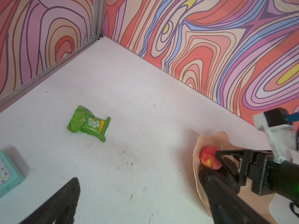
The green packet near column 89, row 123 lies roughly 25.2 centimetres from the fingertips.
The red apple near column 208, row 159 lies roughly 32.5 centimetres from the fingertips.
